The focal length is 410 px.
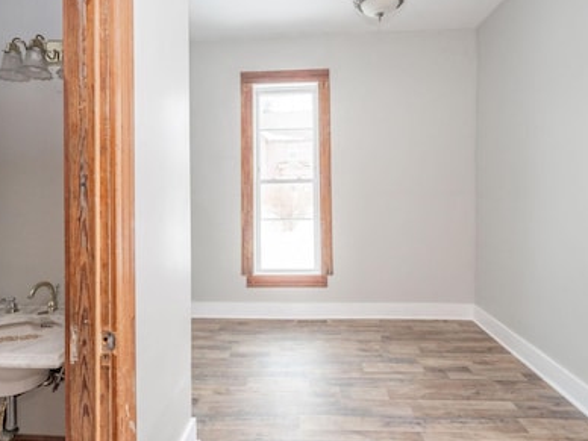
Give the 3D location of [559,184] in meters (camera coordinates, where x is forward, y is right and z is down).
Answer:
(2.64, 1.63, -0.23)

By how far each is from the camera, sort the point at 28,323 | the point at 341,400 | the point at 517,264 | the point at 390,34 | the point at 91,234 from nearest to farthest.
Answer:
the point at 91,234
the point at 28,323
the point at 341,400
the point at 517,264
the point at 390,34

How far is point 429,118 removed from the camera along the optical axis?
3.98 meters

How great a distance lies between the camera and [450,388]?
2638 millimetres

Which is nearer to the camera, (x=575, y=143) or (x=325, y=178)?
(x=575, y=143)

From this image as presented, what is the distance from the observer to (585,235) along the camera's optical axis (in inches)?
95.1

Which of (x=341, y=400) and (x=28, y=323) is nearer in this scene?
(x=28, y=323)

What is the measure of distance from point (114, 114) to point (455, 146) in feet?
11.6

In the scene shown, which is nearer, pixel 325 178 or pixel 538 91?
pixel 538 91

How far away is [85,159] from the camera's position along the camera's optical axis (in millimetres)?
1085

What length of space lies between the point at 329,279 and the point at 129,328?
118 inches

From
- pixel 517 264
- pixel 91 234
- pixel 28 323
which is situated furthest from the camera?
pixel 517 264

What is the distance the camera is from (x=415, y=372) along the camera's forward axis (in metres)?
2.87

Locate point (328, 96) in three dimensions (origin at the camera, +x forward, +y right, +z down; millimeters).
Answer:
(3990, 318, -1218)

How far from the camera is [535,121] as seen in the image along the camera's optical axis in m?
2.91

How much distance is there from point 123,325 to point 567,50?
2842mm

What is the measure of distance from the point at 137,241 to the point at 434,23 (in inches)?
141

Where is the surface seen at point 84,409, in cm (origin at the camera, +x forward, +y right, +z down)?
(113, -59, 53)

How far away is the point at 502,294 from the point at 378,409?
1720 millimetres

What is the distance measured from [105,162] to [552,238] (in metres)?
2.73

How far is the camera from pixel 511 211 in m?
3.29

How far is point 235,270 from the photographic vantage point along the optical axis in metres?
4.10

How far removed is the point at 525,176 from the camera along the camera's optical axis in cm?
306
